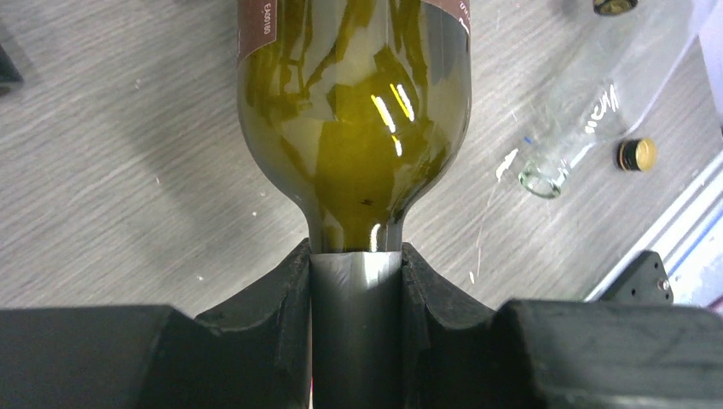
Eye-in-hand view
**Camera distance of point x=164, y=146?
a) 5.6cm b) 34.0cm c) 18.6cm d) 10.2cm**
c)

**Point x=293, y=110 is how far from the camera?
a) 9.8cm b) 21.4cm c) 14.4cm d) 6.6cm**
a)

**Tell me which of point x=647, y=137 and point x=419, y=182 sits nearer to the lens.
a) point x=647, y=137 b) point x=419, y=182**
b)

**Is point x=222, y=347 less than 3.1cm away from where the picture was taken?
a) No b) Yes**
a)

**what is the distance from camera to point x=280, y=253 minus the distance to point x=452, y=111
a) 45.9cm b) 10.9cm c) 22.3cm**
b)

